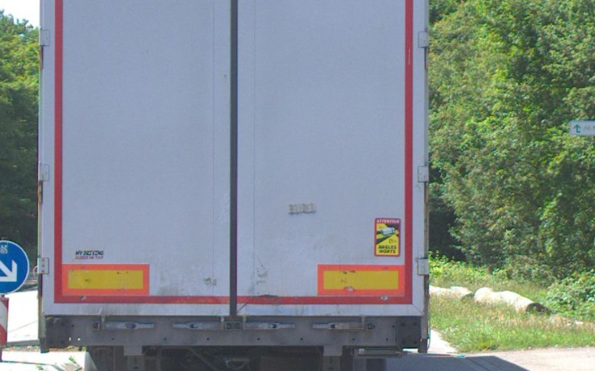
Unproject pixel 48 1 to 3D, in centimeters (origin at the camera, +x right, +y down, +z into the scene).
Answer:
(-156, -115, 1414)

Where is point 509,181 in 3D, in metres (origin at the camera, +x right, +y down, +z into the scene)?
(5.88, -0.11, 62.47)

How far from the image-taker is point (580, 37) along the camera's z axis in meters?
53.3

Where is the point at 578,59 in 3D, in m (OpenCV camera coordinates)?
(6.64, -2.95, 53.28)

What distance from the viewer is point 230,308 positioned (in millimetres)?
14127

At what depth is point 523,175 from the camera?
62.1 m

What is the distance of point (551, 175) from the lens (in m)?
61.7

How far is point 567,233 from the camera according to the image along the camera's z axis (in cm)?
5737

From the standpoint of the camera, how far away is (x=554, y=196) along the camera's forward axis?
62.6 metres

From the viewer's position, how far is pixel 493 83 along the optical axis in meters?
63.6

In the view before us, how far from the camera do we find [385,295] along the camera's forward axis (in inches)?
557

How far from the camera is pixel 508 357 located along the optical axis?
96.3ft
